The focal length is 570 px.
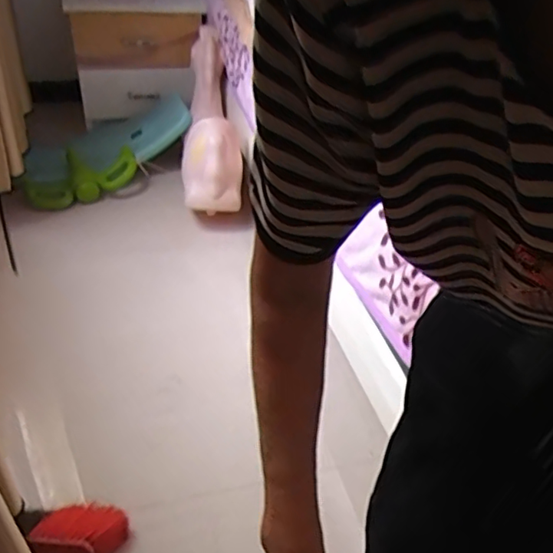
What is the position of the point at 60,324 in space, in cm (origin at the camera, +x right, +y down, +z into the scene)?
(-65.3, 14.6, 174.0)

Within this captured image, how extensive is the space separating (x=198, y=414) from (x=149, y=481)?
0.717 feet

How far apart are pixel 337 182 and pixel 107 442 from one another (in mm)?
1035

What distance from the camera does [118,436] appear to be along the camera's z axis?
1.219m

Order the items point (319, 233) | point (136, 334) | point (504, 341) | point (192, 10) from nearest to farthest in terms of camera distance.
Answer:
point (319, 233) → point (504, 341) → point (136, 334) → point (192, 10)

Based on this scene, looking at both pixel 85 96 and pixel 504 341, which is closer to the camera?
pixel 504 341

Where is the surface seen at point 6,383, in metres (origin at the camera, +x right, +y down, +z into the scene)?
(-0.758, 0.299, 1.612)

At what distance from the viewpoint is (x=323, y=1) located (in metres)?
0.231

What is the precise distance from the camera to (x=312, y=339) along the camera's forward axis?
423 millimetres

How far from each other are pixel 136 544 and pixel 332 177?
920mm

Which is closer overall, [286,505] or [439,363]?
[286,505]

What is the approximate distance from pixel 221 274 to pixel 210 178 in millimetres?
304

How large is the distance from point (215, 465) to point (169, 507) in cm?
12.0

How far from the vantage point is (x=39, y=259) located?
5.442 ft

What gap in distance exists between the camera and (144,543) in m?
1.017

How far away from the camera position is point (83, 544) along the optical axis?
0.950 meters

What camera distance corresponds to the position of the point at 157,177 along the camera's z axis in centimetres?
193.6

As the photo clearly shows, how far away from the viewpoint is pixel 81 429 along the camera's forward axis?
1.234m

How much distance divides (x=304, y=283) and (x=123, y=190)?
1.627 metres

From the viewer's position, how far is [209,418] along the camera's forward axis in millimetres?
1299

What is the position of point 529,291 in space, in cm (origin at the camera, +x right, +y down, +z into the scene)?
(13.4, 0.8, 30.2)

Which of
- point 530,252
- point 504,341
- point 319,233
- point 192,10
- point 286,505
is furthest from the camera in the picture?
point 192,10
